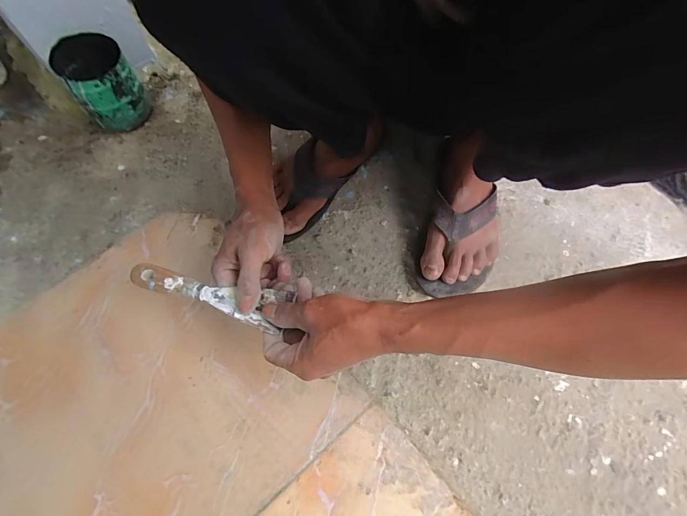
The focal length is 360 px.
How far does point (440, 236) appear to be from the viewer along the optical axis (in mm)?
485

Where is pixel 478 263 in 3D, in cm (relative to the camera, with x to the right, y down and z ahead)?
(18.1, 0.8, 48.7)

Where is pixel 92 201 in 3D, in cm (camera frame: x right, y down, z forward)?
(-39.0, -8.8, 56.3)

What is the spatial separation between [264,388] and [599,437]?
1.330ft

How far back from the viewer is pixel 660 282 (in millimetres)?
200

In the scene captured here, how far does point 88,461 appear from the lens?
1.375 ft

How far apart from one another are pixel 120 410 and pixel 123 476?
0.073 meters

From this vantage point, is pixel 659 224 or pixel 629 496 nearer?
pixel 629 496

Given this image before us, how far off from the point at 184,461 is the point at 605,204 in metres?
0.683

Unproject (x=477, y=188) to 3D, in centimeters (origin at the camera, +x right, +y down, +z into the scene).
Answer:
(17.9, -9.3, 48.6)

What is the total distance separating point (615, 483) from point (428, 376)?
0.233 metres

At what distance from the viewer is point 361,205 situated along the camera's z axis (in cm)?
55.6

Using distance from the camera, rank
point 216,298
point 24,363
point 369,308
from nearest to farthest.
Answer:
point 369,308 → point 216,298 → point 24,363

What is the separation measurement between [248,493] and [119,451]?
0.159 meters

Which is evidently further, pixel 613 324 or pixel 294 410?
pixel 294 410

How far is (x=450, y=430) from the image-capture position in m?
0.433

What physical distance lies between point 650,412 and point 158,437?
0.595 m

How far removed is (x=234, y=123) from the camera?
0.403 meters

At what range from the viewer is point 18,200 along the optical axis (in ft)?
1.852

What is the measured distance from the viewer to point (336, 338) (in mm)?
287

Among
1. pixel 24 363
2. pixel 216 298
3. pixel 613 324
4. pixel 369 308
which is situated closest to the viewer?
pixel 613 324

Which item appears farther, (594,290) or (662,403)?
(662,403)

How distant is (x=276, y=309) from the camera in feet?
1.112
